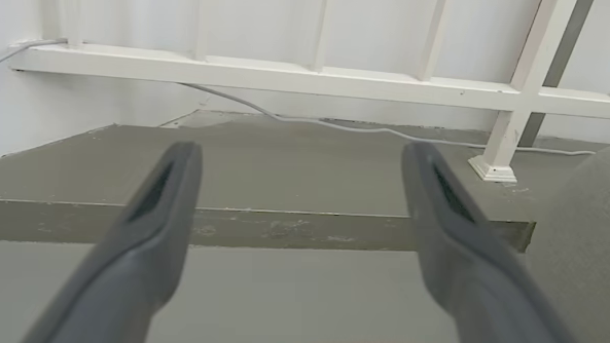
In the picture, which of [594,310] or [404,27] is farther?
[404,27]

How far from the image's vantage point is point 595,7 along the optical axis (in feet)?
3.366

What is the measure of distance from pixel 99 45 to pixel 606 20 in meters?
0.996

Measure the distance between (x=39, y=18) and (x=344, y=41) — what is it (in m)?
0.583

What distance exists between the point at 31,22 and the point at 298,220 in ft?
1.643

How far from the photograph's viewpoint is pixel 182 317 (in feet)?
2.210

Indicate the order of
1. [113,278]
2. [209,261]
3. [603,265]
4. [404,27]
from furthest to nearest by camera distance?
[404,27] → [209,261] → [603,265] → [113,278]

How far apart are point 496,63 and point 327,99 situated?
0.376 metres

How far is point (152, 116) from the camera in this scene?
0.986 m

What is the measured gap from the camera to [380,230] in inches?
32.75

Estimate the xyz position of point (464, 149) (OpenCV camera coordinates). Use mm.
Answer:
(334, -49, 1067)

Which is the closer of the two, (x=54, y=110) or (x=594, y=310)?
(x=594, y=310)

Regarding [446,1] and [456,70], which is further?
[456,70]

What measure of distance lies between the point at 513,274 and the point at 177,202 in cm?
5.2

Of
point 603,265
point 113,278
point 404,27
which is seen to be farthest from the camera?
point 404,27

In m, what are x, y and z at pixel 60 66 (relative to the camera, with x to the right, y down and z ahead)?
(-0.369, -0.159, 0.730)

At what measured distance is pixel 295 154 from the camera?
36.88 inches

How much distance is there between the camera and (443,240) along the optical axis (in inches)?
3.09

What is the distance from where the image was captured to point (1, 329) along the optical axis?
61.5 cm

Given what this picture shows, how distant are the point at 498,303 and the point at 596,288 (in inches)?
23.89

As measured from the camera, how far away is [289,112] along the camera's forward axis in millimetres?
1077

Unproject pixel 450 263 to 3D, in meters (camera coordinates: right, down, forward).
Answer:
(0.022, 0.014, 0.079)

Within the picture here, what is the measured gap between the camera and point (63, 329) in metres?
0.064
